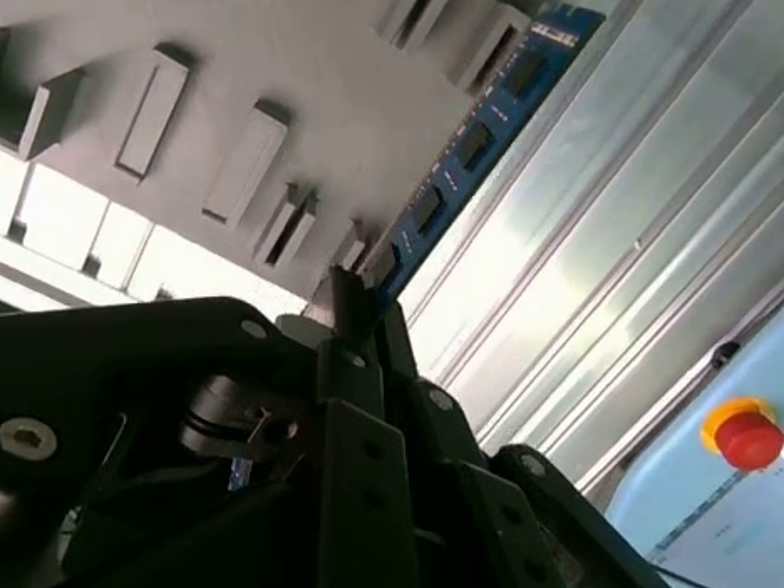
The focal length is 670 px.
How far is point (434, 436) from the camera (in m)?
0.12
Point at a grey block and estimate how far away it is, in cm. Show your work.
Location: (168, 76)
Edge pixels: (133, 174), (173, 57)
Size in pixels = sqrt((173 - 133)^2 + (174 - 57)^2) = 124 px
Actual size ≈ 5.4 cm
Distance from the camera = focal length * actual size / size in pixels = 670 * 5.4 / 124 = 29.2 cm
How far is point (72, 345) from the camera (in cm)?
9.1
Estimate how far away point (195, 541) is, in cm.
7.6
